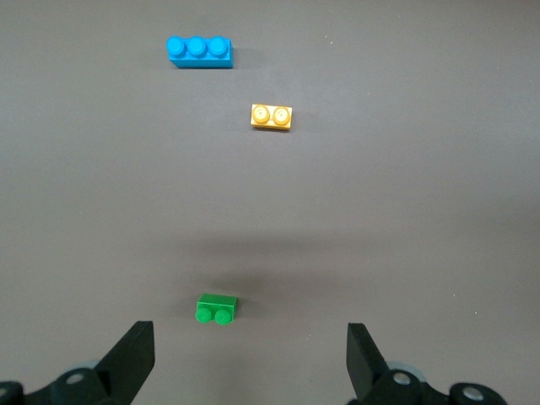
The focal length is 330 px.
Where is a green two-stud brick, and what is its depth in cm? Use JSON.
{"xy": [217, 310], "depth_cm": 54.5}
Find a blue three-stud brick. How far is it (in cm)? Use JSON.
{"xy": [199, 52], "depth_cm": 48.0}
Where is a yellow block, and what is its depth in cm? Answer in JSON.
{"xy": [272, 116], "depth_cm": 49.7}
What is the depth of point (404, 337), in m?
0.594
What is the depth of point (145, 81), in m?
0.534
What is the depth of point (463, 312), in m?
0.587
